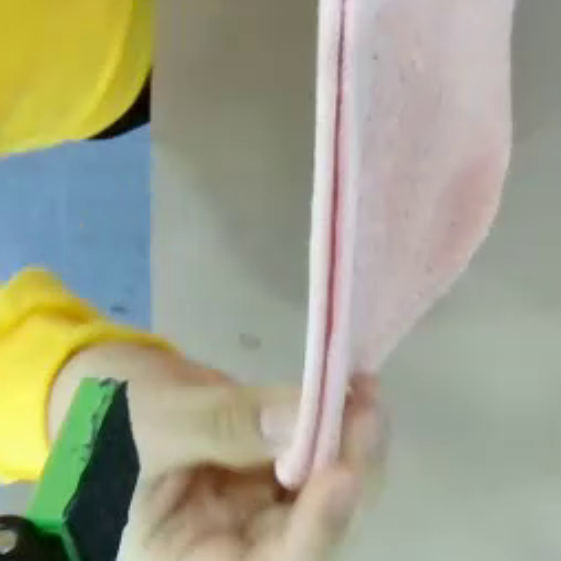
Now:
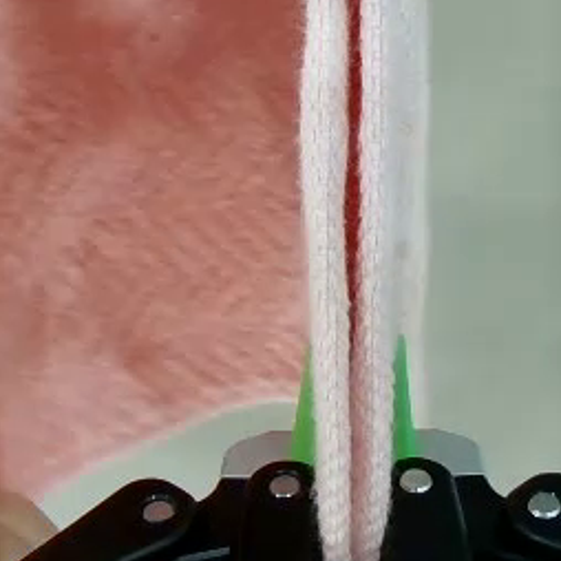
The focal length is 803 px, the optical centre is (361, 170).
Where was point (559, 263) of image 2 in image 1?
out of view
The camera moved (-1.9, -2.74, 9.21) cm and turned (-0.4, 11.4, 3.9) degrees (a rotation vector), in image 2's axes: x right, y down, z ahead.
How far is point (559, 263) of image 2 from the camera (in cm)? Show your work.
Same point in image 1: out of view, so can't triangulate
Estimated depth ≈ 50.9 cm
